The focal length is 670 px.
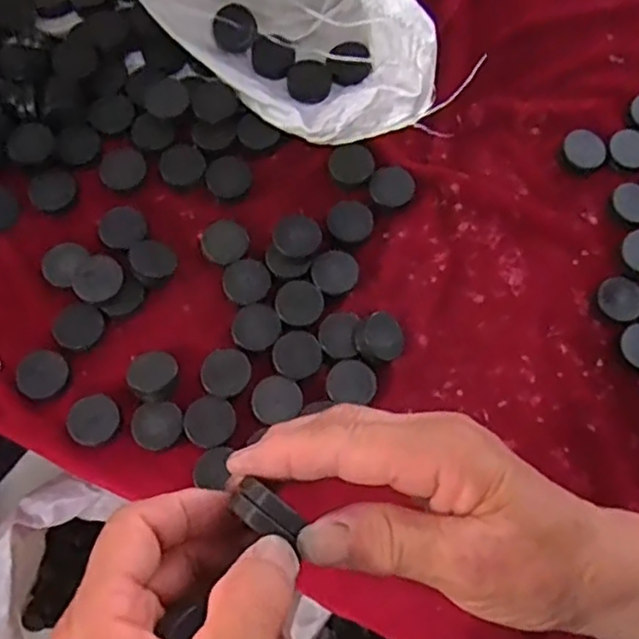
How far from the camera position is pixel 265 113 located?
0.49 meters

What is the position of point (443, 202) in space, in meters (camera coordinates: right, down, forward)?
(0.093, -0.087, 0.497)

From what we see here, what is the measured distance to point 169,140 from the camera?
48.8 cm

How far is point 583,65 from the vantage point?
0.54 metres

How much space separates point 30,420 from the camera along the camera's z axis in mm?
433

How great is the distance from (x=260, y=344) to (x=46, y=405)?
145mm

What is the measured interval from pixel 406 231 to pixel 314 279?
0.259ft

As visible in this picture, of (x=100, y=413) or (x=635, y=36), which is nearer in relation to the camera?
(x=100, y=413)

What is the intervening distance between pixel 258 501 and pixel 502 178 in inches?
14.28

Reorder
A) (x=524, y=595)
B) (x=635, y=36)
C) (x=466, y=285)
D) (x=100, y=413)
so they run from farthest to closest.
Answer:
(x=635, y=36) > (x=466, y=285) > (x=100, y=413) > (x=524, y=595)

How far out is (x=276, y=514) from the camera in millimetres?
224

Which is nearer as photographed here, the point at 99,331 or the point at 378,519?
the point at 378,519

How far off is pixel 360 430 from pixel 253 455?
0.04 metres

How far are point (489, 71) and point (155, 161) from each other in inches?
10.47

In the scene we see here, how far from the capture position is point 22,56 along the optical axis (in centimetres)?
48.0

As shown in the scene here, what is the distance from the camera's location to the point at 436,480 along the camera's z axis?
0.741 ft

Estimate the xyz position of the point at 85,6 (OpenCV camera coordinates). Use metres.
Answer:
(-0.185, -0.248, 0.527)

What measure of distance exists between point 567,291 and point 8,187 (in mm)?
405

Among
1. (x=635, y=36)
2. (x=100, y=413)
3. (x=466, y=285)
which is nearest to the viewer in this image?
(x=100, y=413)

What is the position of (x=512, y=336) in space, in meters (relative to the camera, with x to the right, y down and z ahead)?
(0.137, 0.012, 0.470)

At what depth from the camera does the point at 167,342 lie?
1.489 ft

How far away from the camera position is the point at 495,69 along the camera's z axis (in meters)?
0.52

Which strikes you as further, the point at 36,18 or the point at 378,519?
the point at 36,18
